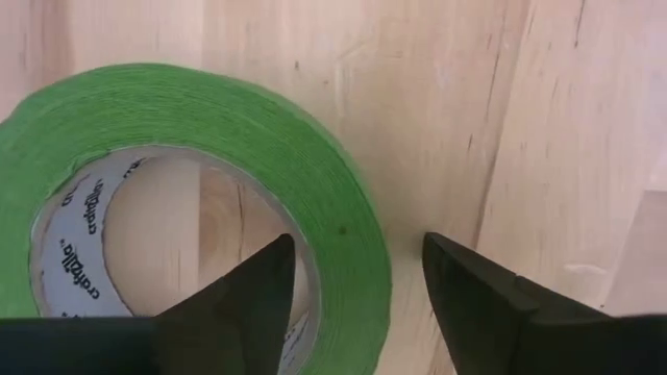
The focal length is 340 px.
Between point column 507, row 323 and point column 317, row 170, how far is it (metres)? ~0.051 meters
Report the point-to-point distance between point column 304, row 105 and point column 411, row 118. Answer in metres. ~0.033 meters
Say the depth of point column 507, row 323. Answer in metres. ~0.064 meters
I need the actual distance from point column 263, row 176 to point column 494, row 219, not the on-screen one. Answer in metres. ~0.075 meters
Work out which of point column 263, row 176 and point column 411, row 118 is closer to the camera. Point column 263, row 176
